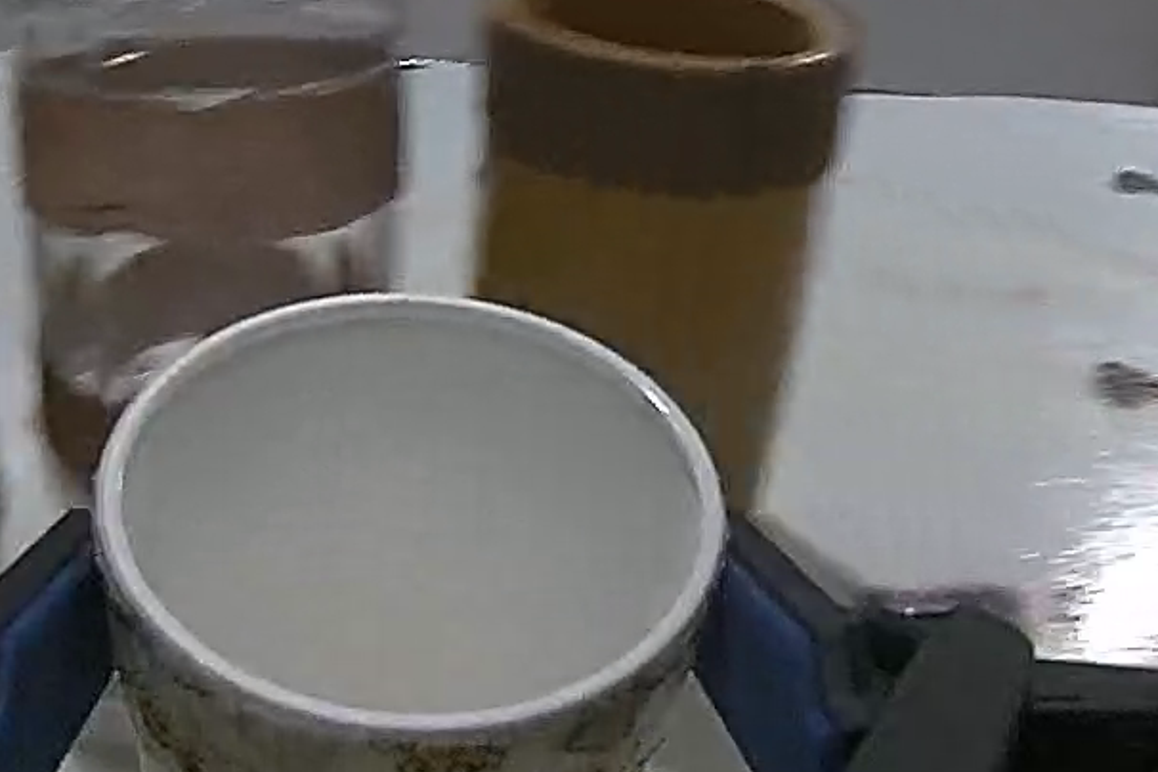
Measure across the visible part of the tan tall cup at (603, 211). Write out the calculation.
Actual span ≈ 6.4 cm
Edge pixels: (484, 185), (807, 257)
Apparent span = √((807 - 484)² + (257 - 185)²) = 331 px
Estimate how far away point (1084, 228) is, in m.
0.478
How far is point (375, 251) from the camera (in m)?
0.274
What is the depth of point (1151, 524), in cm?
31.8
